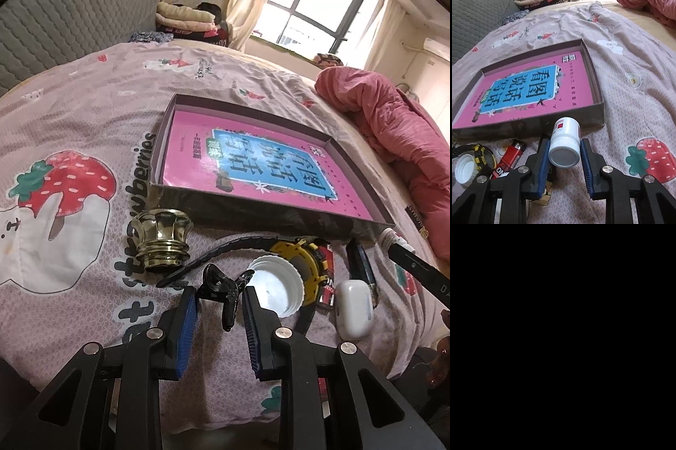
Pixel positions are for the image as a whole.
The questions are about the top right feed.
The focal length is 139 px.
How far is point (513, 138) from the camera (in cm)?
19.0
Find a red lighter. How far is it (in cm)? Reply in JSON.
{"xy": [509, 158], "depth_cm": 16.5}
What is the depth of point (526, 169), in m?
0.073
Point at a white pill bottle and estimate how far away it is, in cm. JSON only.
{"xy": [566, 142], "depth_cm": 10.1}
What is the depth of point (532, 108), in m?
0.212
